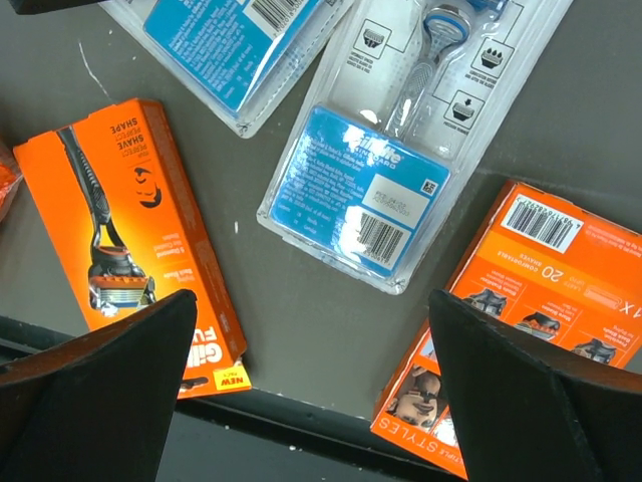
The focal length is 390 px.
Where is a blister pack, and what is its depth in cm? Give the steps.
Location: (419, 79)
Edge pixels: (323, 59), (483, 152)
Size in pixels = sqrt((483 - 323)^2 + (152 - 59)^2) = 185 px
True size ≈ 10.3 cm
Distance = focal length * true size / size in pixels = 390 * 10.3 / 185 = 21.7 cm
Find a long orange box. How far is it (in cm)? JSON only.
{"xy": [107, 183], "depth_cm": 24.3}
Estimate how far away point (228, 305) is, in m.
0.266
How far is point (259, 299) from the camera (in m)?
0.268
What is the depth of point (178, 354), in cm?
13.0
